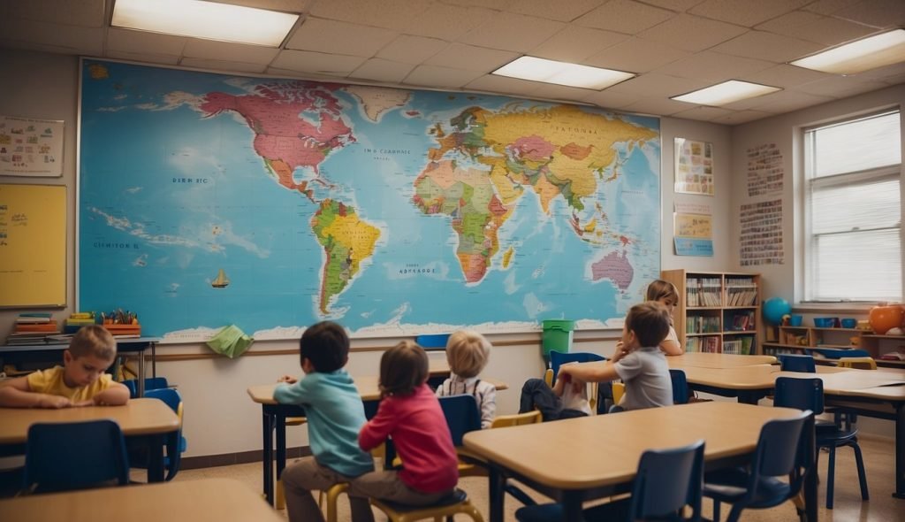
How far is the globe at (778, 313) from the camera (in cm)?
690.2
